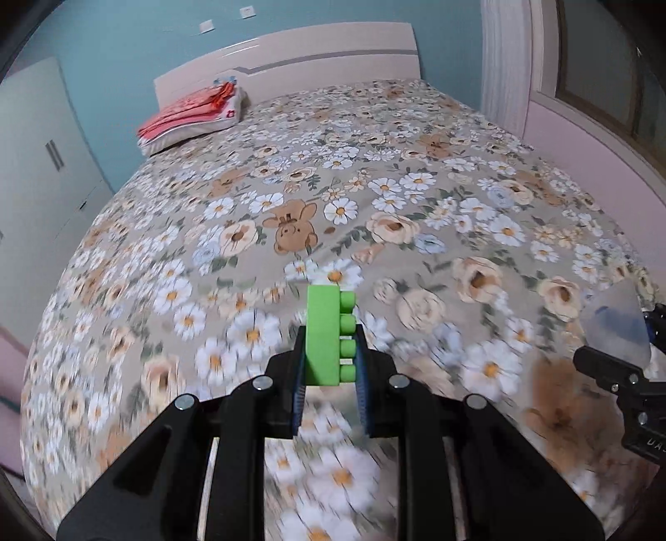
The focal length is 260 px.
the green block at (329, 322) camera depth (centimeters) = 10.4
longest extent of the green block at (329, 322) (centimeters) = 4.2
